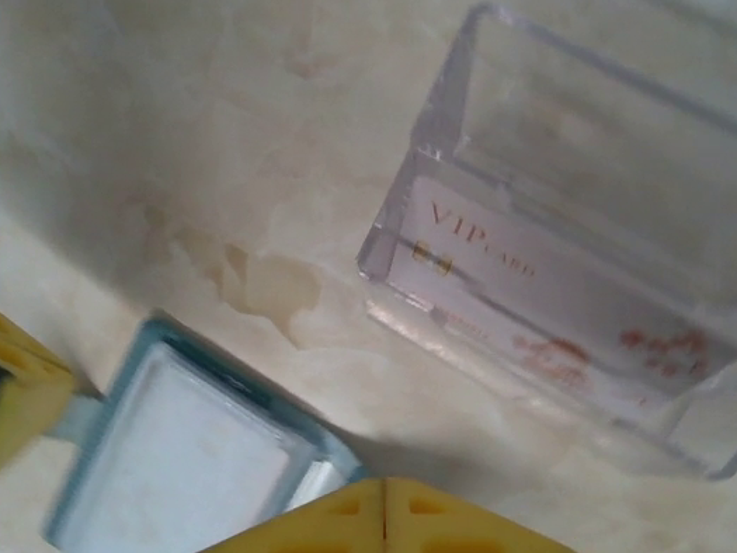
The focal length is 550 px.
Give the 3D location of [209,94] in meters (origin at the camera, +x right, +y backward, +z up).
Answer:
(-0.057, -0.203, 0.066)

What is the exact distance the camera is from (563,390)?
6.87 inches

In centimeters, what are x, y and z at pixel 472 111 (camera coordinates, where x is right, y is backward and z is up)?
(3.4, -18.1, 5.4)

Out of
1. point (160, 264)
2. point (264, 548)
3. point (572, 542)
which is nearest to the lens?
point (264, 548)

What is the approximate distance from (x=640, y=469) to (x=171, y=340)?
16.6cm

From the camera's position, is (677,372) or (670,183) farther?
(670,183)

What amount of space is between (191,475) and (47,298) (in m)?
0.094

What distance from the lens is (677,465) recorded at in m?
0.166

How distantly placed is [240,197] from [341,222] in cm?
3.9

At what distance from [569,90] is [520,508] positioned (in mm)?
136

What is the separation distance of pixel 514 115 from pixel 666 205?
0.178 ft

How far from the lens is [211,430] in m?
0.191

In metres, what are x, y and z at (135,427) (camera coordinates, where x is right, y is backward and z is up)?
(-0.085, -0.200, -0.055)

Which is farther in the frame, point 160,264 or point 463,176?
point 160,264

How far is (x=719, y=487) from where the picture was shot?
0.163 meters

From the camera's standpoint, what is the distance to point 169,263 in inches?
8.20

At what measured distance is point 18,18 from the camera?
0.223 metres

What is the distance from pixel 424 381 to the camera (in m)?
0.185

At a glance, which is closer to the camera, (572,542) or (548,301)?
(548,301)

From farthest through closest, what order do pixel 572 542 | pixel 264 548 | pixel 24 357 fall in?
pixel 572 542
pixel 24 357
pixel 264 548

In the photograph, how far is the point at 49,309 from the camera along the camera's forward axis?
221 millimetres

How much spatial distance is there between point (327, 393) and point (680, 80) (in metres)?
0.151

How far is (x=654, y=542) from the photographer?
0.168 metres
